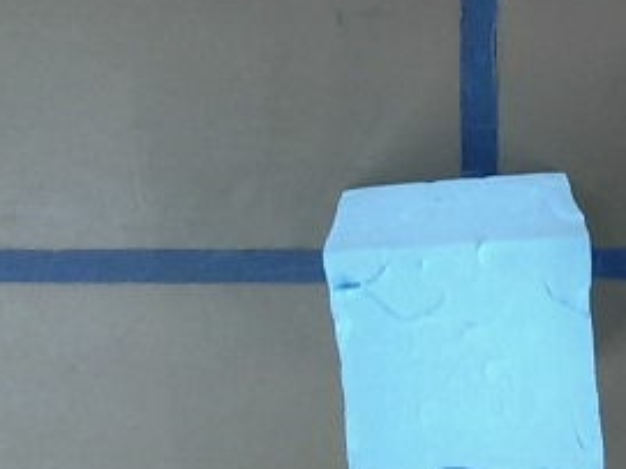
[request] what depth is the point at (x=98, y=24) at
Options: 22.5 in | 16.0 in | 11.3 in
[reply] 11.3 in
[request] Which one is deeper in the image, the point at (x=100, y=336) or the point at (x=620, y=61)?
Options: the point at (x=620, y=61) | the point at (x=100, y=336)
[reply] the point at (x=100, y=336)
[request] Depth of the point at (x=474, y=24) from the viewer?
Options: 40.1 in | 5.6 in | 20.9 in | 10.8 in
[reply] 10.8 in
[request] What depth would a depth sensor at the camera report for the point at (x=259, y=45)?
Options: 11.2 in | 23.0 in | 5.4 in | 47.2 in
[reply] 11.2 in
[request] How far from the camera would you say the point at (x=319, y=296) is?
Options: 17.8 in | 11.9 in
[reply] 11.9 in
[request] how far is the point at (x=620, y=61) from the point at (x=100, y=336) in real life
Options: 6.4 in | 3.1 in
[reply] 6.4 in
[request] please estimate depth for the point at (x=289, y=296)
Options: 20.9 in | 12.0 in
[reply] 12.0 in
